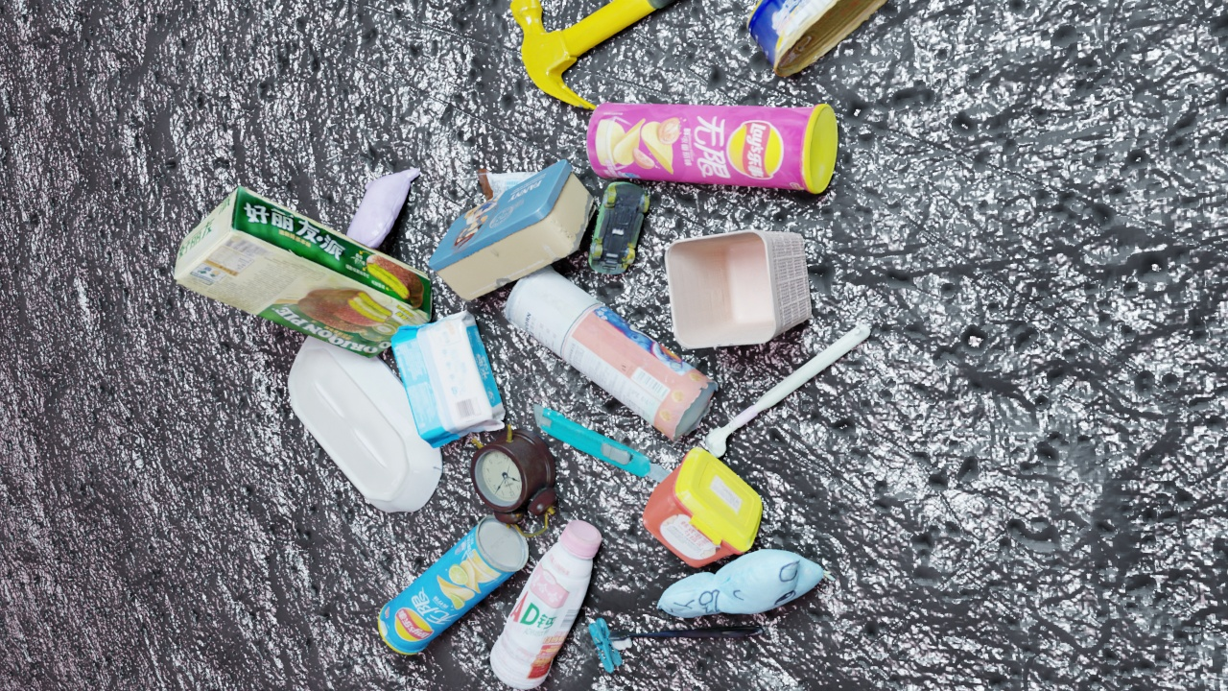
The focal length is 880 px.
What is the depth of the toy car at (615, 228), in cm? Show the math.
Opposite edges: (630, 182), (604, 274)
Actual span ≈ 9.1 cm
Span in pixels = √((630 − 604)² + (274 − 182)²) = 96 px
Depth = focal length × actual span / span in pixels = 880 × 9.1 / 96 = 83.4 cm
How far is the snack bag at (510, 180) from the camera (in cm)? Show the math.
Opposite edges: (478, 170), (536, 174)
Actual span ≈ 5.9 cm
Span in pixels = √((536 − 478)² + (174 − 170)²) = 58 px
Depth = focal length × actual span / span in pixels = 880 × 5.9 / 58 = 89.5 cm
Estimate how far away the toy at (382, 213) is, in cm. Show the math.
Opposite edges: (412, 168), (371, 248)
Actual span ≈ 10.0 cm
Span in pixels = √((412 − 371)² + (248 − 168)²) = 90 px
Depth = focal length × actual span / span in pixels = 880 × 10.0 / 90 = 97.8 cm
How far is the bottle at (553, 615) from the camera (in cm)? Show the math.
Opposite edges: (591, 524), (508, 685)
Actual span ≈ 19.5 cm
Span in pixels = √((591 − 508)² + (685 − 524)²) = 181 px
Depth = focal length × actual span / span in pixels = 880 × 19.5 / 181 = 94.8 cm
